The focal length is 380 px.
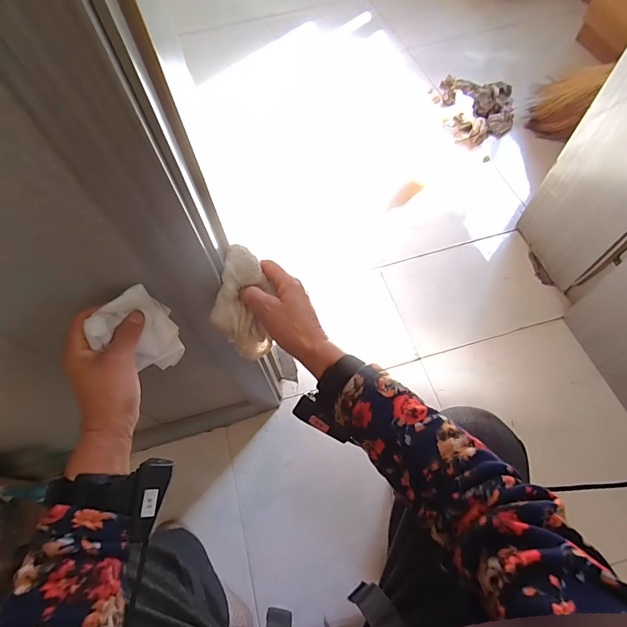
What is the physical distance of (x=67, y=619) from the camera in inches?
11.56

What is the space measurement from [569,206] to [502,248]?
186mm

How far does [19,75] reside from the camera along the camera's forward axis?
22.6 centimetres

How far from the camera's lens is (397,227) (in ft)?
4.026

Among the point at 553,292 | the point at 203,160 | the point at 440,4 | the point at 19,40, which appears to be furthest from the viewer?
the point at 440,4

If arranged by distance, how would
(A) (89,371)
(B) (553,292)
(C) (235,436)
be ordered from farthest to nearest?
(B) (553,292) → (C) (235,436) → (A) (89,371)

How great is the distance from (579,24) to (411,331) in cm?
148.2

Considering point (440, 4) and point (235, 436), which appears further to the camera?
point (440, 4)

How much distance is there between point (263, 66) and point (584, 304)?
140.1cm

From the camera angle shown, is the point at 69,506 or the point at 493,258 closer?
the point at 69,506

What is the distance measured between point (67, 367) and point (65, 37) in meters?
0.272

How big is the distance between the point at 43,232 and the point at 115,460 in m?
0.215

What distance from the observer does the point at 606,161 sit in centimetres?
79.6

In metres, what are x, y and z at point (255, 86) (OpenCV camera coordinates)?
(-0.219, -0.861, 1.460)

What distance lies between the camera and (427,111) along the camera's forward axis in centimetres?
139.0

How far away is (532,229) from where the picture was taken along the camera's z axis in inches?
42.04

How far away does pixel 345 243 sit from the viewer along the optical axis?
1.279m

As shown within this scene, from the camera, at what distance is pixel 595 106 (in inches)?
31.57

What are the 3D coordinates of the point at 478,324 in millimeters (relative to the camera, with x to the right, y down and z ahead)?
(447, 31, 1046)

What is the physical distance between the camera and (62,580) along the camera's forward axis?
11.90 inches

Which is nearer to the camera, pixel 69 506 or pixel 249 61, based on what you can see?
pixel 69 506

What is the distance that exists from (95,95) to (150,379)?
2.344 feet

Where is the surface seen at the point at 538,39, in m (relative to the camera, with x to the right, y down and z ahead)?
(0.888, -1.083, 1.519)
